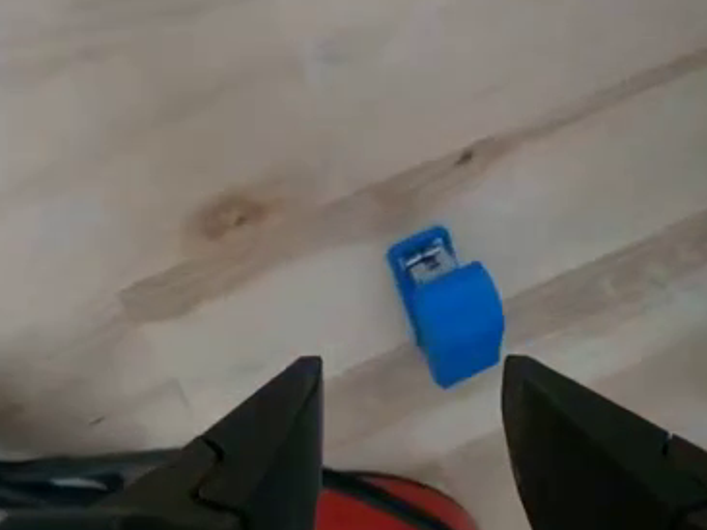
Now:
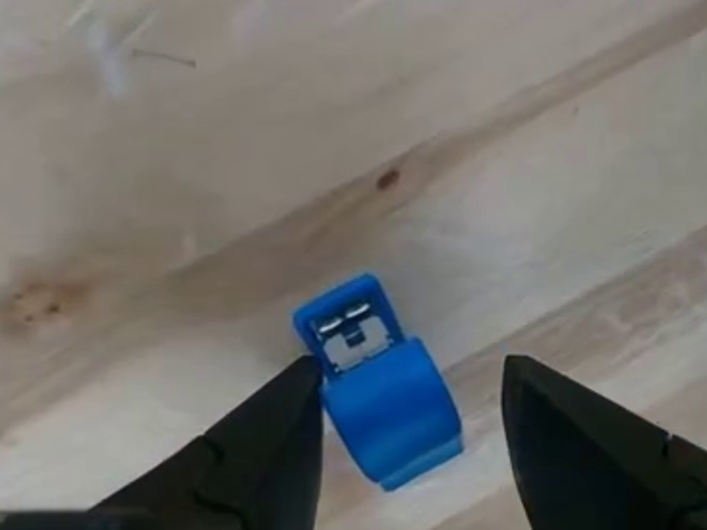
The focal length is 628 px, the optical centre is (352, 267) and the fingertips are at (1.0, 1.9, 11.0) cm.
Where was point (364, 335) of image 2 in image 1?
[439, 263]
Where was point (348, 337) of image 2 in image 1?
[427, 264]
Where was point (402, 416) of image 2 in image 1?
[462, 325]
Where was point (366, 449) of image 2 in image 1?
[432, 347]
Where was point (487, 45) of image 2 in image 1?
[541, 73]
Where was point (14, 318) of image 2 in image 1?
[216, 224]
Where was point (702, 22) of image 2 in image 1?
[683, 71]
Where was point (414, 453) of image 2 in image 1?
[468, 355]
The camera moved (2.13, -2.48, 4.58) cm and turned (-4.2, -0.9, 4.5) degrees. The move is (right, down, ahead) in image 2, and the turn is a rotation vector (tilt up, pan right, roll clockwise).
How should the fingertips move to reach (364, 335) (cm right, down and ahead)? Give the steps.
Same point in image 1: (439, 263)
Lens distortion: small
Corrected for the turn = (439, 263) rotated by (4.2, 0.9, -4.5) degrees = (447, 210)
Shift in y = 210 - 335 = -125 px
Pixels from centre = 210 - 267 = -57 px
Depth = (focal length * move down - pixels from centre * move ahead) / shift = (628 * (-2.48) - (-57) * 4.58) / (-125) = (-1557.44 - (-261.06)) / (-125) = -1296.38 / (-125) = 10.4 cm
Right of the camera = (x - centre x) * depth / focal length = (364 - 352) * 10.4 / 628 = 0.2 cm
Down from the camera = (y - centre y) * depth / focal length = (335 - 267) * 10.4 / 628 = 1.1 cm
Offset = (right, down, depth) - fingertips = (0.2, 1.1, 10.4) - (1.0, 1.9, 11.0) = (-0.8, -0.8, -0.6) cm
Between the fingers? yes
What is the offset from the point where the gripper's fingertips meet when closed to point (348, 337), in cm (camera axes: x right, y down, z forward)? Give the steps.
Same point in image 1: (427, 264)
Lens distortion: small
Corrected for the turn = (427, 264) rotated by (4.2, 0.9, -4.5) degrees = (435, 212)
Shift in y = 212 - 337 = -125 px
Pixels from centre = 212 - 267 = -55 px
Depth = (focal length * move down - pixels from centre * move ahead) / shift = (628 * (-2.48) - (-55) * 4.58) / (-125) = (-1557.44 - (-251.9)) / (-125) = -1305.54 / (-125) = 10.4 cm
Right of the camera = (x - centre x) * depth / focal length = (348 - 352) * 10.4 / 628 = -0.1 cm
Down from the camera = (y - centre y) * depth / focal length = (337 - 267) * 10.4 / 628 = 1.2 cm
Offset = (right, down, depth) - fingertips = (-0.1, 1.2, 10.4) - (1.0, 1.9, 11.0) = (-1.1, -0.7, -0.6) cm
Between the fingers? yes
